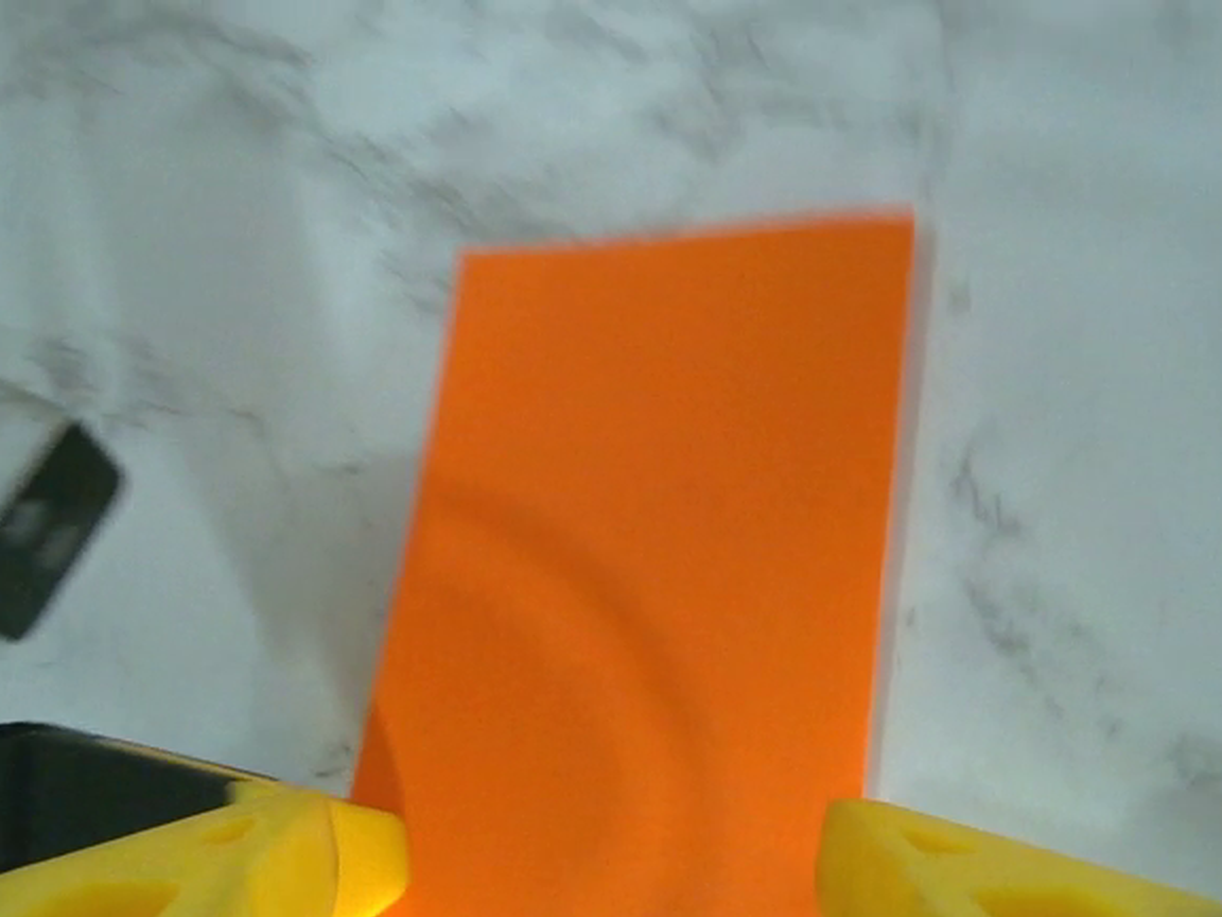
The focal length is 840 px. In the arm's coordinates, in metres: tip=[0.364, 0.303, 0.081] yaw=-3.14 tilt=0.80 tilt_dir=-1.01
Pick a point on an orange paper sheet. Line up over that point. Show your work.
Orange paper sheet: pixel (620, 727)
Going straight down, the gripper lands at: (757, 791)
Gap right in the image ~ -0.026 m
Gap up in the image ~ 0.011 m
Image right, in the arm's axes = (cos(yaw), sin(yaw)) = (cos(-3.14), sin(-3.14)) = (-1.000, -0.002)
Image up, in the arm's axes = (-sin(yaw), cos(yaw)) = (0.002, -1.000)
Move = gap right * image right + gap up * image up = -0.026 * (-1.000, -0.002) + 0.011 * (0.002, -1.000) = (0.026, -0.011) m
Target = tip + move = (0.364, 0.303) + (0.026, -0.011) = (0.390, 0.292) m
Distance to move = sqrt(0.026**2 + (-0.011)**2) = 0.028 m
Lined up already (within 0.02 m)? 0.028 >= 0.02, so no
